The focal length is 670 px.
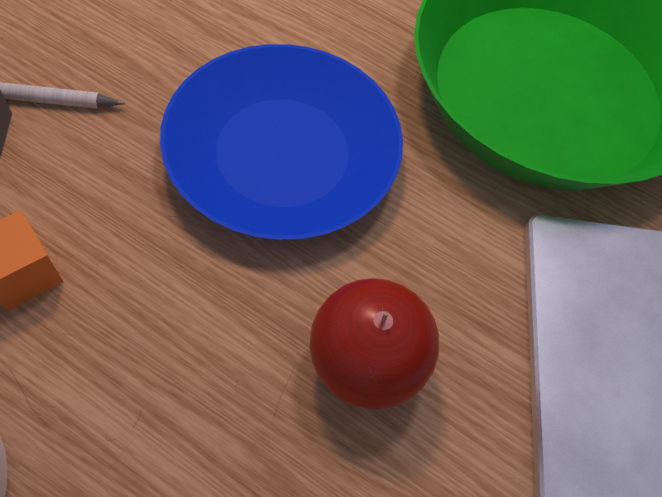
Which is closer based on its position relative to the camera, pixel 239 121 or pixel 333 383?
pixel 333 383

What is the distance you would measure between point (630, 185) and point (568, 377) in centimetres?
17.7

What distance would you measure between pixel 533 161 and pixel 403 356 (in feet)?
0.743

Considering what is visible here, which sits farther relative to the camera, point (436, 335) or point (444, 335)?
point (444, 335)

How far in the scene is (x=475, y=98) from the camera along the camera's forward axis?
0.536 m

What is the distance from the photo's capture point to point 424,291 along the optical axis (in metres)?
0.456

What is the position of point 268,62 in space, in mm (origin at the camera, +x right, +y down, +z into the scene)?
(-48, -144, 517)

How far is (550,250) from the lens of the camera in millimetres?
466

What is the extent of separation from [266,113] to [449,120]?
0.139 m

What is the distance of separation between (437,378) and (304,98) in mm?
237

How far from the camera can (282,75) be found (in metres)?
0.519

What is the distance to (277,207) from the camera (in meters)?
0.472

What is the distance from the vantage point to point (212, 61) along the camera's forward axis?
0.504m

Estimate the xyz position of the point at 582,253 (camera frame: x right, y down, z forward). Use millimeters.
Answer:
(176, 3, 468)

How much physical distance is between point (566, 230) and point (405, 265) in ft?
0.389

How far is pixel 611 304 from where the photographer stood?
45.0 cm

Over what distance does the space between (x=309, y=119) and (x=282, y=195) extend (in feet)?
0.235

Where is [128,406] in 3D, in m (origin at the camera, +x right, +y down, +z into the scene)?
(-0.122, 0.095, 0.403)

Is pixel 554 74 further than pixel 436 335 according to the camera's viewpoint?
Yes

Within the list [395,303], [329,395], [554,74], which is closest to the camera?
[395,303]

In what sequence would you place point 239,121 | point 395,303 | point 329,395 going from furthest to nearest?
1. point 239,121
2. point 329,395
3. point 395,303

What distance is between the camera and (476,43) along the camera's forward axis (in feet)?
1.856

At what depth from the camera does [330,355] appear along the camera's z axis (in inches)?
14.56
